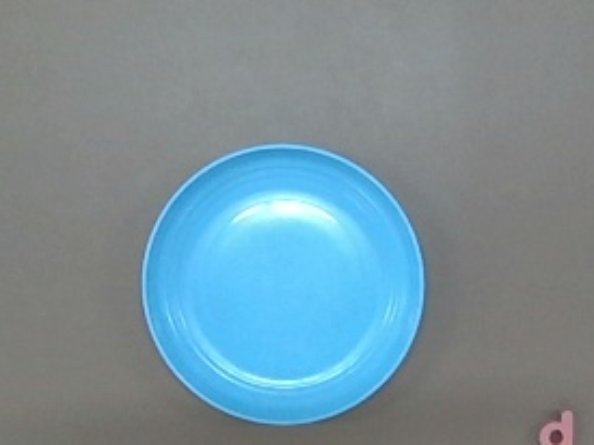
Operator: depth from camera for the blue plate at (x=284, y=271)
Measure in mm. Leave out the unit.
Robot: 606
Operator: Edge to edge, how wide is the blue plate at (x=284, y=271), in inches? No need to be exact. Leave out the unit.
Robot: 8
